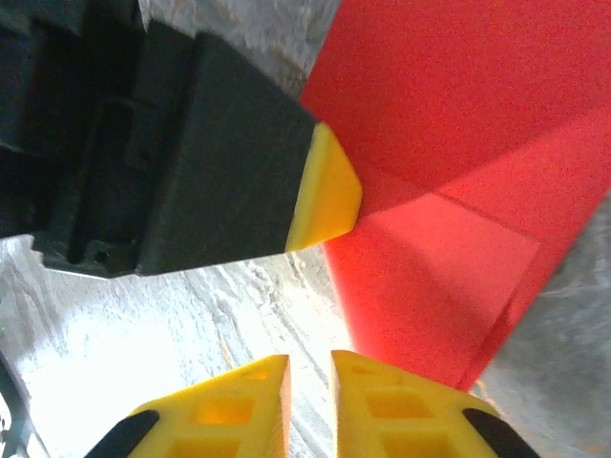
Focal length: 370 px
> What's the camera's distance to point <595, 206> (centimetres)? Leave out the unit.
9.4
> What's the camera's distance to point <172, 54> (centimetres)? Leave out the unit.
8.7
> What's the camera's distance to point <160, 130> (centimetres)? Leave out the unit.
8.8
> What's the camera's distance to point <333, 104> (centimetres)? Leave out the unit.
13.4
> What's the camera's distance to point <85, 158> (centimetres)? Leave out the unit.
8.4
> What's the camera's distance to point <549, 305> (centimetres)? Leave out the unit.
10.1
